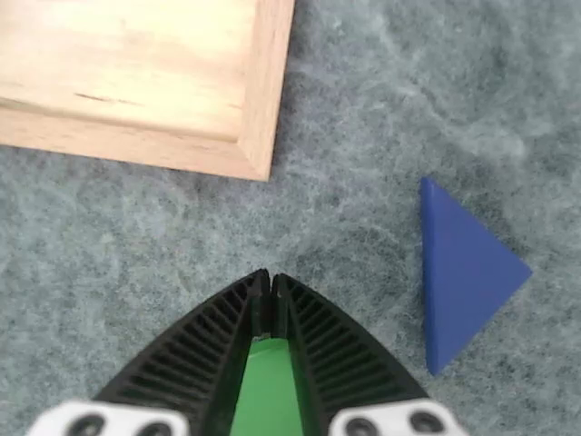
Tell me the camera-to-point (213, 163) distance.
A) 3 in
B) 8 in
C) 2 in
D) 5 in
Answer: D
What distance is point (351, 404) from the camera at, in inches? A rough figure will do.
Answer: 3 in
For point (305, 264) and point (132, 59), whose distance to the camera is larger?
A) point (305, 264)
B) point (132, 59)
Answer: A
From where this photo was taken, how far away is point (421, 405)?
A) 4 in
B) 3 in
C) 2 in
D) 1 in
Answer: B
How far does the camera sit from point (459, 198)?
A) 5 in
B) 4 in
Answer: A
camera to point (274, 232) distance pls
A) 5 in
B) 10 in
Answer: A
